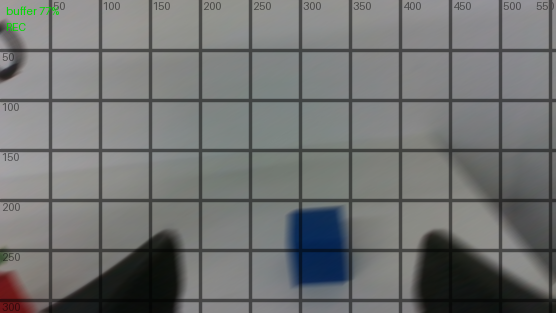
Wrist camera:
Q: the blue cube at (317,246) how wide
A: about 5 cm
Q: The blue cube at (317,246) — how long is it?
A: about 7 cm
